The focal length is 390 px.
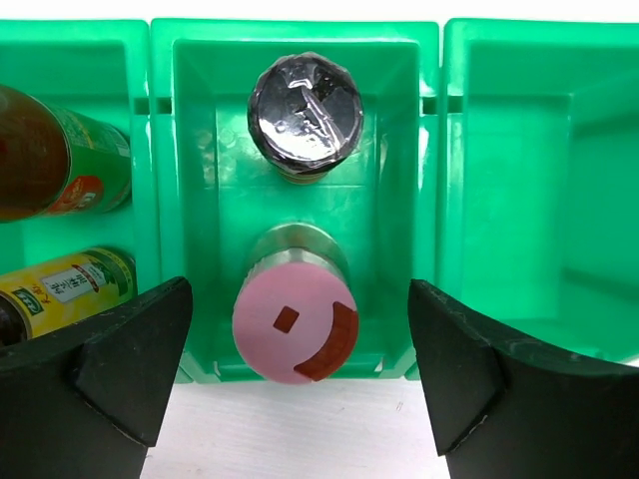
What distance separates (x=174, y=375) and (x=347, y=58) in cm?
14.7

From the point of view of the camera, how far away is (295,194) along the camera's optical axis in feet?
0.80

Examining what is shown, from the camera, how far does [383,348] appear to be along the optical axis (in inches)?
8.54

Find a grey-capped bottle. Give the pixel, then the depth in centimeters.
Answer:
(305, 112), 13.4 centimeters

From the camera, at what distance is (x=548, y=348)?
0.08 m

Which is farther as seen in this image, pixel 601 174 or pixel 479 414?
pixel 601 174

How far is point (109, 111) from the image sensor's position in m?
0.23

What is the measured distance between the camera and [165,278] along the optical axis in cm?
16.9

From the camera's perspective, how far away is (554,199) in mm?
248

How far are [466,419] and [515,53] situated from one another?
0.510 ft

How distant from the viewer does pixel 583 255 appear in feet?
0.76

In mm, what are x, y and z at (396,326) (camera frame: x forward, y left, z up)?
(202, -44, -43)

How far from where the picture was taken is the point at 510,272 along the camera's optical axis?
253 mm

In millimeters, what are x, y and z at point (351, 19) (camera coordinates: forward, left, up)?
(233, -24, 134)

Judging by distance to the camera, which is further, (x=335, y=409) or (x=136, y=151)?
(x=335, y=409)

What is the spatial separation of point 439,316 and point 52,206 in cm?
15.5

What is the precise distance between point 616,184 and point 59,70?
0.29m

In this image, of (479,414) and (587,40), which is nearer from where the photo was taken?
(479,414)

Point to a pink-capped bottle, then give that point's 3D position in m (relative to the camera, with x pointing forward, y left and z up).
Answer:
(295, 329), at (0.142, 0.006, -0.031)
